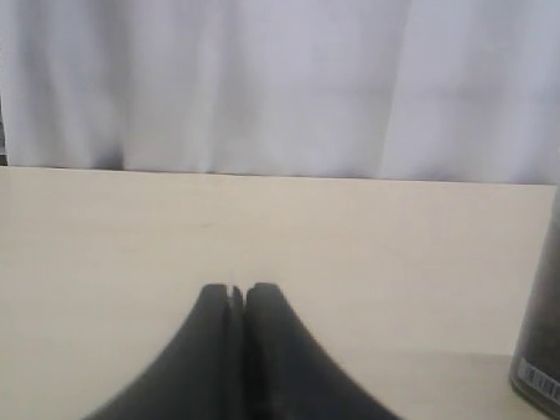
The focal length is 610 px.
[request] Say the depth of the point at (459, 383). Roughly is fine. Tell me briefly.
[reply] Roughly 0.42 m from the viewpoint.
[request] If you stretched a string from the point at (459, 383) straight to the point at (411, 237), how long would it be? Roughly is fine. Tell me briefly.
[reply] 0.20 m
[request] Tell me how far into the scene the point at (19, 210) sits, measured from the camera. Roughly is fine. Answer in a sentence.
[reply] Its depth is about 0.57 m.
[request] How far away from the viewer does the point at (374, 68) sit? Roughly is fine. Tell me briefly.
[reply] Somewhere near 0.64 m.
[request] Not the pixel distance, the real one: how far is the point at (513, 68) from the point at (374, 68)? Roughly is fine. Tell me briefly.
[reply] Straight line: 0.15 m.
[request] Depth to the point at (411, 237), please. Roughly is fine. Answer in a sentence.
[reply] It's about 0.59 m away.
